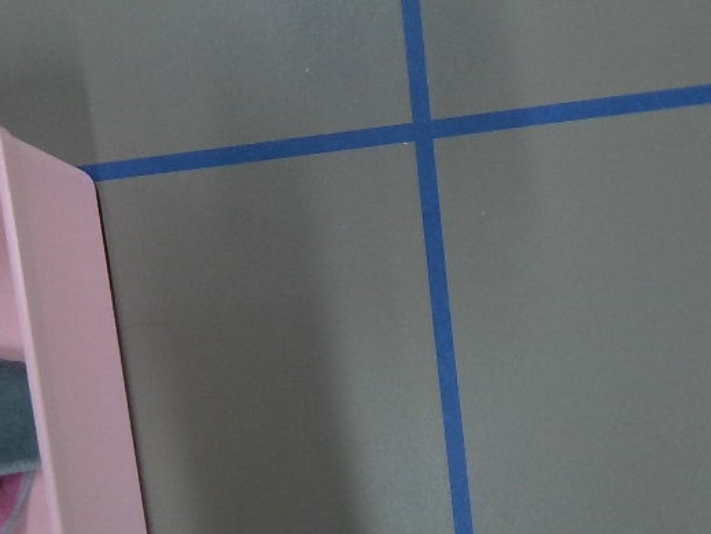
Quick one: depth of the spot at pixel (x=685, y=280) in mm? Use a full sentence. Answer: The spot at pixel (x=685, y=280) is at a depth of 345 mm.
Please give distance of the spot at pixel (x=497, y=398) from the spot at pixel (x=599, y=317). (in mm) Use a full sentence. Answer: The spot at pixel (x=599, y=317) lies at a distance from the spot at pixel (x=497, y=398) of about 70 mm.
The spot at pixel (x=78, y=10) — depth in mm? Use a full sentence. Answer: The range from the camera to the spot at pixel (x=78, y=10) is 360 mm.
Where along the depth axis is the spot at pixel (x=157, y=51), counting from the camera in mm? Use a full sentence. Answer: The camera depth at the spot at pixel (x=157, y=51) is 358 mm.
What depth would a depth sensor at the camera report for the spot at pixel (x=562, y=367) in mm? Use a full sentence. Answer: The camera sees the spot at pixel (x=562, y=367) at a depth of 350 mm.
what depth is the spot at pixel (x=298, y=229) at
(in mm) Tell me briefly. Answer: The depth of the spot at pixel (x=298, y=229) is 357 mm.
